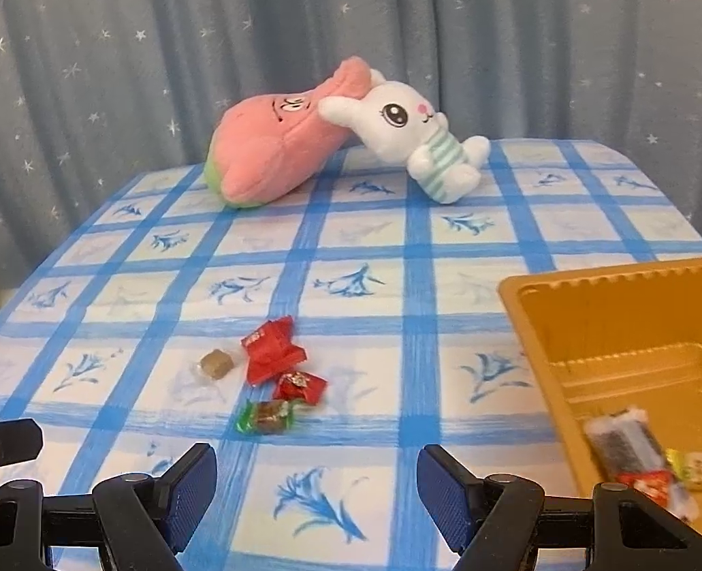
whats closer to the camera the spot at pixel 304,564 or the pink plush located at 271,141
The spot at pixel 304,564.

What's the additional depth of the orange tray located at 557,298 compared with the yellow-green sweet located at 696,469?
Approximately 3.6 inches.

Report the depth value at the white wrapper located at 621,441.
Approximately 10.3 inches.

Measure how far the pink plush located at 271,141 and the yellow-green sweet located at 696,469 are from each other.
Approximately 20.1 inches.

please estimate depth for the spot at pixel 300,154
Approximately 22.6 inches.

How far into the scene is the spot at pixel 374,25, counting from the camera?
Approximately 25.9 inches.

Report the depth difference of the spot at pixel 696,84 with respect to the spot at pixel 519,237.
Approximately 6.1 inches.

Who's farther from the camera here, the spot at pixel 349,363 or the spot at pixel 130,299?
The spot at pixel 130,299.

